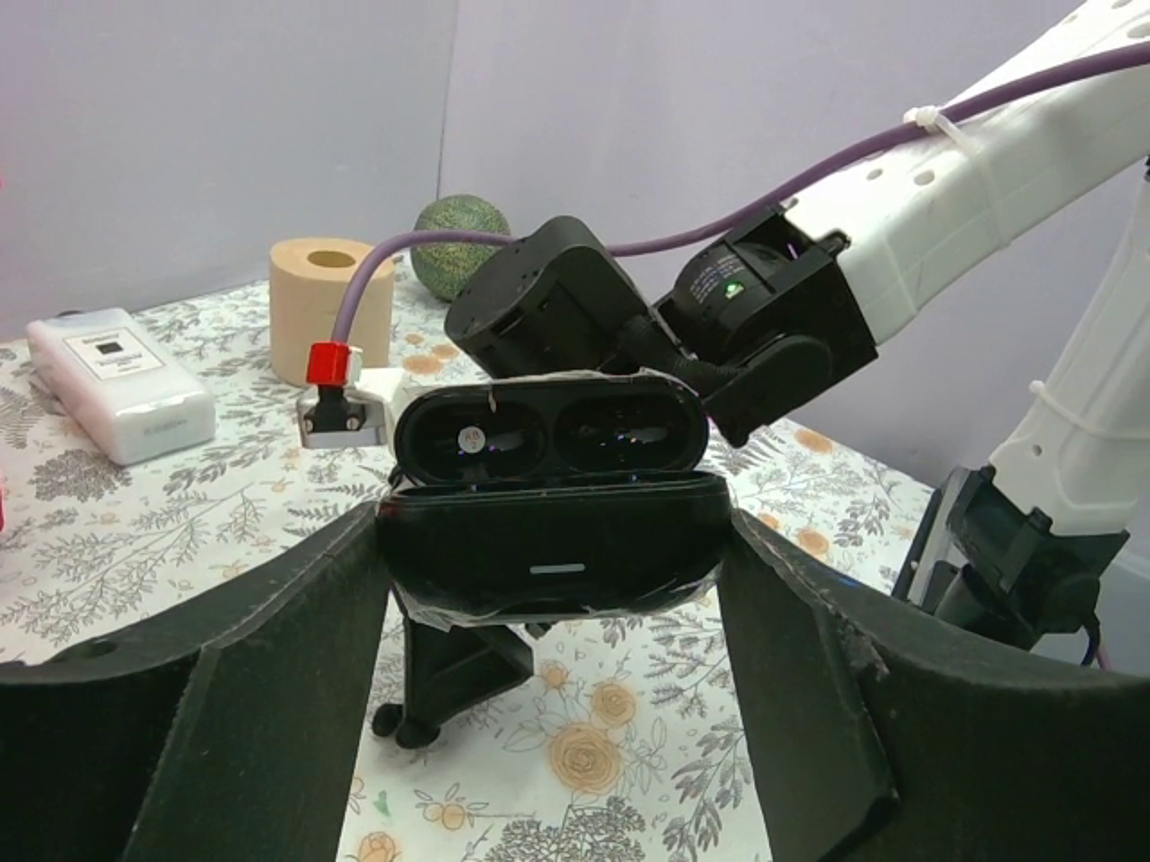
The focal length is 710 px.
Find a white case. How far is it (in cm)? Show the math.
Position in the image: (130, 394)
Edge pixels: (79, 422), (158, 343)
Size in pixels = √((158 - 79)² + (422 - 343)²) = 112 px
Real size ≈ 8.3 cm
Depth = focal length × real size / size in pixels = 710 × 8.3 / 112 = 52.6 cm
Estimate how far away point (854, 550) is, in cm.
59.1
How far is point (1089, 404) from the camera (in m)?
0.370
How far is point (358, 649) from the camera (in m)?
0.125
